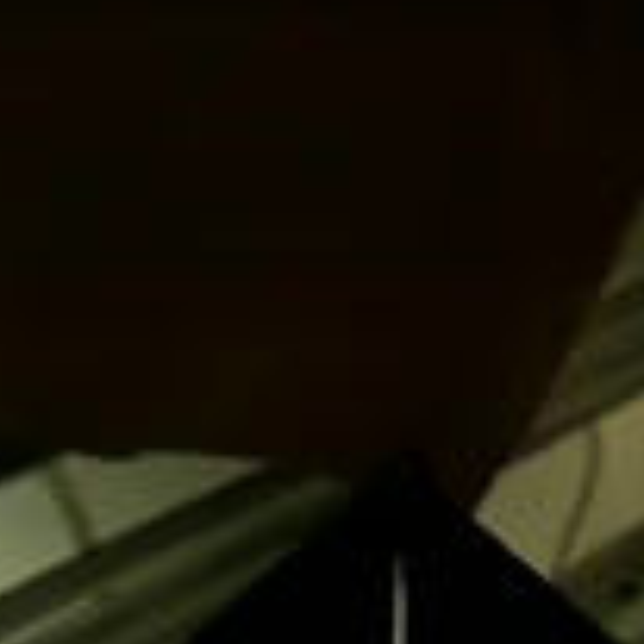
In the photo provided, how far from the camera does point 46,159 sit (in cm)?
25.7

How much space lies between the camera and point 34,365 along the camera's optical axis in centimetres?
26.9

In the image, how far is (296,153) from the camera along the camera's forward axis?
0.938 ft

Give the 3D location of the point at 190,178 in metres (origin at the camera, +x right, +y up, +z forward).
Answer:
(-0.024, 0.026, 0.275)

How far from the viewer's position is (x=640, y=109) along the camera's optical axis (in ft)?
1.100

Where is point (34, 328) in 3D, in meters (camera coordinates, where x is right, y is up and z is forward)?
(-0.051, -0.001, 0.267)

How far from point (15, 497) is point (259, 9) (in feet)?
0.326

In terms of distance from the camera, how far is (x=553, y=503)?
0.367 m

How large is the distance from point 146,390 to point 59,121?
0.057 m

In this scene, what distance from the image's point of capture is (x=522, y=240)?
32.9 cm

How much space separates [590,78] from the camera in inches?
12.73

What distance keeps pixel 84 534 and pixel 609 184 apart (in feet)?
0.460

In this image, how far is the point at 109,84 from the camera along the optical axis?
258 millimetres

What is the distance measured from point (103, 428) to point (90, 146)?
0.055 meters

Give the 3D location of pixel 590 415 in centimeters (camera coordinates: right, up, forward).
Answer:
(6.5, -2.3, 36.2)

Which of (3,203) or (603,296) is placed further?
(603,296)

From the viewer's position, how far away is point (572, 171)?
330mm

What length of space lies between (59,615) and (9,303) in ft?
0.217

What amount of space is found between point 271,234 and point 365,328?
34 mm
